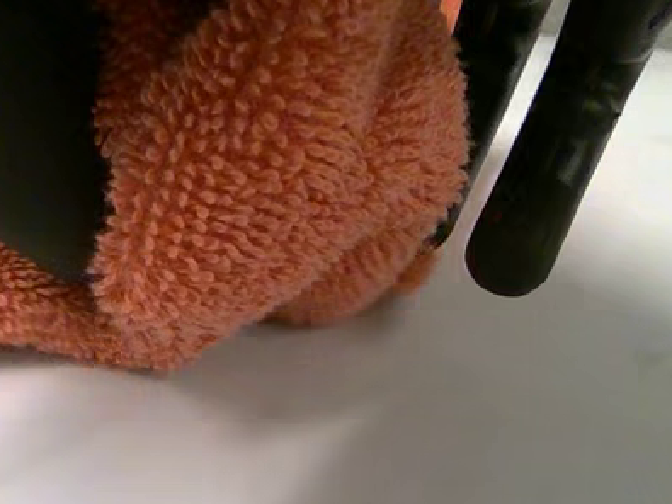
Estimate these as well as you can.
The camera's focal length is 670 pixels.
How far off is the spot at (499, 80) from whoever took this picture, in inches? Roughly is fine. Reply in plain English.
From the lens, the spot at (499, 80) is about 6 in away.

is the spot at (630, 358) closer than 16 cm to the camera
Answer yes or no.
Yes.

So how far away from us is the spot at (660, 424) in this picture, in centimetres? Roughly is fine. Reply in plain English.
The camera sees the spot at (660, 424) at a depth of 11 cm.

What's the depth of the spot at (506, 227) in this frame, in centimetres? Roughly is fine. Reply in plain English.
The camera sees the spot at (506, 227) at a depth of 12 cm.

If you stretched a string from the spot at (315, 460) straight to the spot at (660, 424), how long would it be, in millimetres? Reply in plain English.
The distance from the spot at (315, 460) to the spot at (660, 424) is 57 mm.

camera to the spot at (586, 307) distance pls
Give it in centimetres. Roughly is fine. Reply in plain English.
The range from the camera to the spot at (586, 307) is 14 cm.

